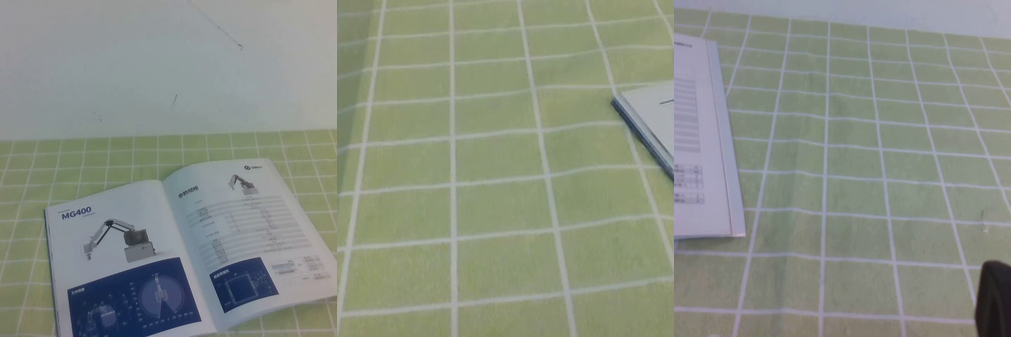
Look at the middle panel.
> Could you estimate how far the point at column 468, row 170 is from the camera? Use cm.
39.7 centimetres
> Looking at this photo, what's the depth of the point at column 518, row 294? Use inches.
12.7 inches
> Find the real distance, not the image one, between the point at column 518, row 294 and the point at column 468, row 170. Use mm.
96 millimetres
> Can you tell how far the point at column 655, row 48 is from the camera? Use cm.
48.4 centimetres
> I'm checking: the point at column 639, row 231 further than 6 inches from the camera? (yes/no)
yes
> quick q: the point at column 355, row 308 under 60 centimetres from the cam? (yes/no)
yes
